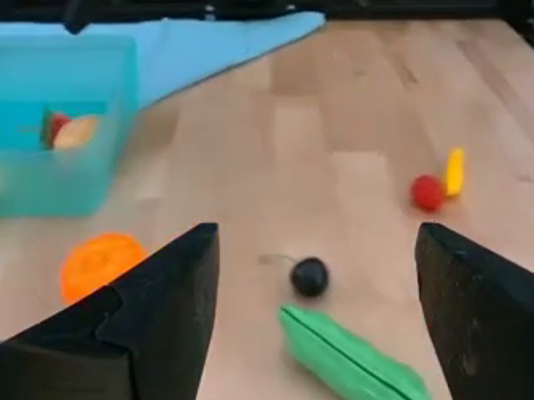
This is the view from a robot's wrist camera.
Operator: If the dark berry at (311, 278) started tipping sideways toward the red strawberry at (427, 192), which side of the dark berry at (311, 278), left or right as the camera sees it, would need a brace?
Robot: right
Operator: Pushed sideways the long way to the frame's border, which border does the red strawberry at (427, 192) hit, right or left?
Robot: left
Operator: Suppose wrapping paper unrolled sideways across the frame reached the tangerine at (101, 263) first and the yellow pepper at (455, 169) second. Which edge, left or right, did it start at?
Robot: left
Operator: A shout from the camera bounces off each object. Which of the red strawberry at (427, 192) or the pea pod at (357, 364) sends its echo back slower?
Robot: the red strawberry
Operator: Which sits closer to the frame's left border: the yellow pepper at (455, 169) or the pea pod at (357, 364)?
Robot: the pea pod
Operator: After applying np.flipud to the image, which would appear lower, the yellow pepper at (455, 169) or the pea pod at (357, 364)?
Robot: the yellow pepper
